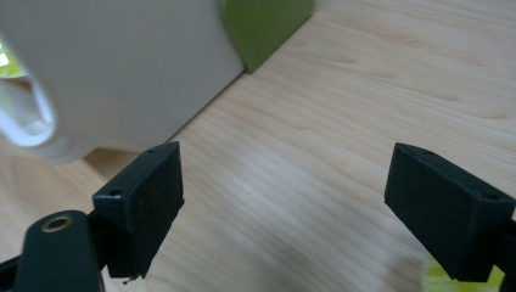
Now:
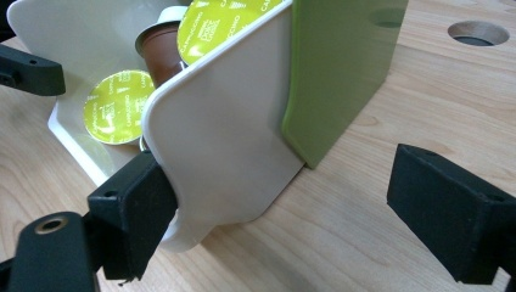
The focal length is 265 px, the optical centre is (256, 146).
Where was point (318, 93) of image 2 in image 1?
out of view
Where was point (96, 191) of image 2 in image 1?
on the gripper
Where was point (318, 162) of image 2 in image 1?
[256, 67]
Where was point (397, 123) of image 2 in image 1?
[318, 44]
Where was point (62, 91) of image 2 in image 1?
moved
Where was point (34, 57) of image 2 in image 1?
moved
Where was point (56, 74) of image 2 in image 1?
moved
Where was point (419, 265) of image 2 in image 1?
[326, 128]
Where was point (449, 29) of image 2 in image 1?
out of view
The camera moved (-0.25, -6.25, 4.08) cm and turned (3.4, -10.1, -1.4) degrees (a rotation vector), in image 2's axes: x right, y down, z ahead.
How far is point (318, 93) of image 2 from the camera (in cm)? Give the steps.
In image 1: out of view, so can't triangulate
Depth ≈ 13.0 cm
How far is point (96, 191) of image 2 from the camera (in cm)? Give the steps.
In image 1: it moves with the camera, so can't triangulate
Depth ≈ 6.3 cm
